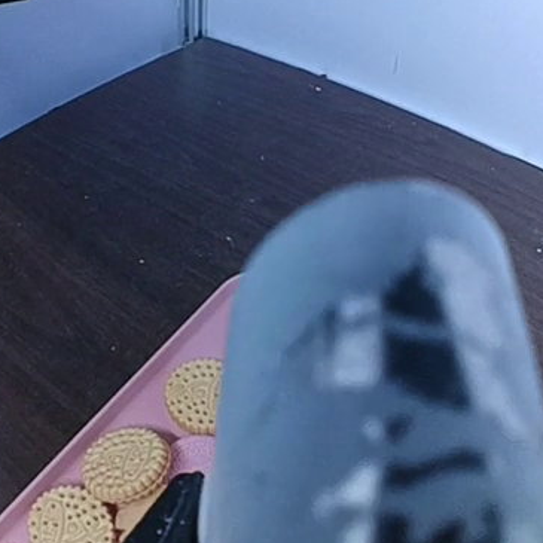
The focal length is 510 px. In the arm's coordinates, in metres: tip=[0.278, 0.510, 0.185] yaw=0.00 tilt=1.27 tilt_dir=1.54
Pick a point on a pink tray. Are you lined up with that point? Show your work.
Pink tray: at (136, 403)
Where the gripper would land if lowered straight down: below the image
Error right in the image ~ -0.082 m
Error up in the image ~ 0.102 m
Image right, in the arm's axes = (cos(yaw), sin(yaw)) = (cos(0.00), sin(0.00)) = (1.000, 0.000)
Image up, in the arm's axes = (-sin(yaw), cos(yaw)) = (0.000, 1.000)
Move = error right * image right + error up * image up = -0.082 * (1.000, 0.000) + 0.102 * (0.000, 1.000) = (-0.082, 0.102) m
Goal = tip + move = (0.278, 0.510) + (-0.082, 0.102) = (0.196, 0.612) m
Distance to move = sqrt((-0.082)**2 + 0.102**2) = 0.131 m
Lined up (within 0.02 m)? 0.131 >= 0.02, so no
